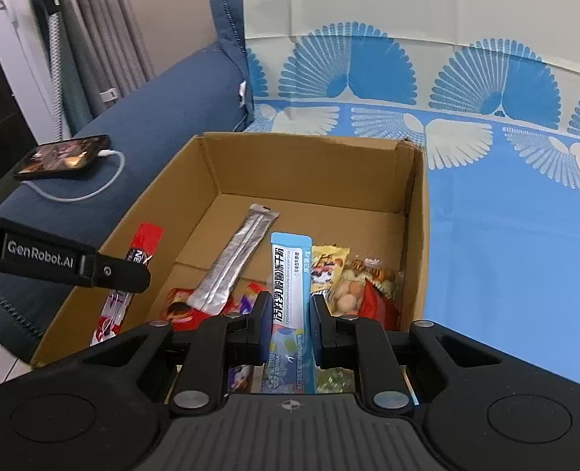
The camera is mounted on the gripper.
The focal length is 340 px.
What is the Euclidean distance between the surface at column 504, row 41 and the surface at column 335, row 161?
(A) 41.2 centimetres
(B) 18.9 centimetres

A

Tell me how far into the scene the surface at column 504, row 41 sits, measured from the camera.
(A) 43.0 centimetres
(B) 65.5 centimetres

A

I'd like the distance from the camera to the surface at column 364, row 360.
(A) 7.4 centimetres
(B) 4.0 centimetres

A

Is the surface at column 335, row 161 more than 57 centimetres from where the picture was taken?
(A) No
(B) Yes

A

Could you estimate how much farther the surface at column 93, row 306 is from the camera than the surface at column 134, row 374?
(A) 9.5 centimetres
(B) 20.9 centimetres

B

